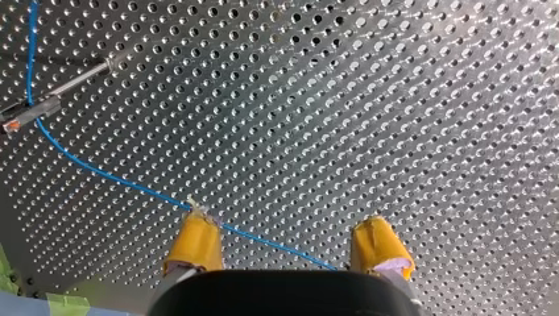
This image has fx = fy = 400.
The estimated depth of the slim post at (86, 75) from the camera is 38 cm.
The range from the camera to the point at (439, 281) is 49 cm.
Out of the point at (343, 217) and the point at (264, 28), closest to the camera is the point at (264, 28).
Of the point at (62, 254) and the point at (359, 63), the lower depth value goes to the point at (359, 63).
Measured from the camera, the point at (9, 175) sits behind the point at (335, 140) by 9 cm.
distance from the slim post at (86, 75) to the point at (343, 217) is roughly 31 cm
